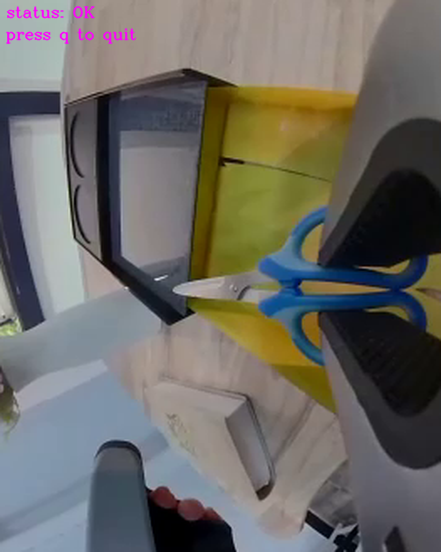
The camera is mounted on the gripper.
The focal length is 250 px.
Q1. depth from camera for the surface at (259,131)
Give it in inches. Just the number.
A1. 7.6

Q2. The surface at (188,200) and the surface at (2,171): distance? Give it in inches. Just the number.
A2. 33.0

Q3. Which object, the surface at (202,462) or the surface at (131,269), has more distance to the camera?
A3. surface at (202,462)

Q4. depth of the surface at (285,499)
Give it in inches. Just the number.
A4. 12.1

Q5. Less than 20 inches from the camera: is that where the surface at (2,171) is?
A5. no

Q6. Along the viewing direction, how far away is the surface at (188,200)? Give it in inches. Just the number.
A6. 7.5

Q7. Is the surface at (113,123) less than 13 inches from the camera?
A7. yes

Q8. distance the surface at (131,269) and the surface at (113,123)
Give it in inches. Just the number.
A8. 6.4

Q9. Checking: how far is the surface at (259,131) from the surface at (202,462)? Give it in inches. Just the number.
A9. 17.9

